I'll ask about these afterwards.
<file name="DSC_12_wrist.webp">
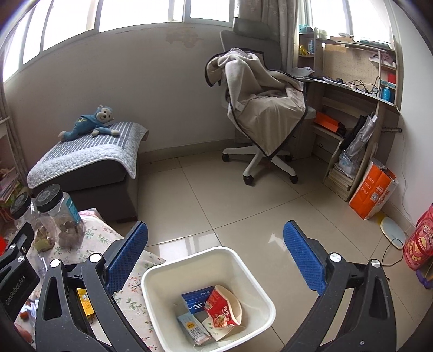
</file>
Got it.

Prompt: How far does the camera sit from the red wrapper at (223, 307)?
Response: 35.9 cm

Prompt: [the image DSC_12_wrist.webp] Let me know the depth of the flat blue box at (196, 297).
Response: 39.9 cm

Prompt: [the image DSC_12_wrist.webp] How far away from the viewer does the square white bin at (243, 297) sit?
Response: 34.4 cm

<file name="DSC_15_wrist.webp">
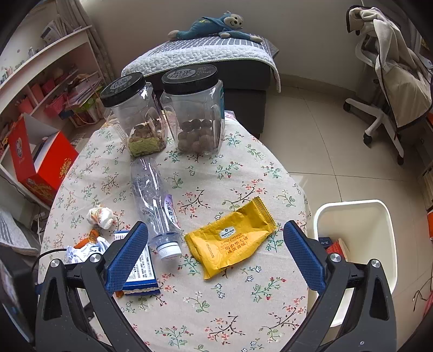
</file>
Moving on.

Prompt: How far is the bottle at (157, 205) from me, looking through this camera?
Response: 22.6 cm

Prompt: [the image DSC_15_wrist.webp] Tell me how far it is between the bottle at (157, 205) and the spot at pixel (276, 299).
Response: 22.1 cm

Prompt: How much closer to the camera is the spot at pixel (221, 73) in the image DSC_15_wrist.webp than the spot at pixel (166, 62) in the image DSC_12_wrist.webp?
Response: 45.3 cm

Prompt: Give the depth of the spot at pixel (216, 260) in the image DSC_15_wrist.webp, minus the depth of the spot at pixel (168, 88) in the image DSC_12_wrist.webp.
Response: -79.9 cm

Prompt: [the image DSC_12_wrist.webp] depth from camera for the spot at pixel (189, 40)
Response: 86.6 cm

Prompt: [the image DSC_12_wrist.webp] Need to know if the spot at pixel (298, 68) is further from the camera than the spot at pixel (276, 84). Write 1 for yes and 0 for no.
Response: 1

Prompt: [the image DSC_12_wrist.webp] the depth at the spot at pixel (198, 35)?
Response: 86.5 cm

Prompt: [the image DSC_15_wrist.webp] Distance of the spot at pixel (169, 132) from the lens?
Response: 38.3 cm

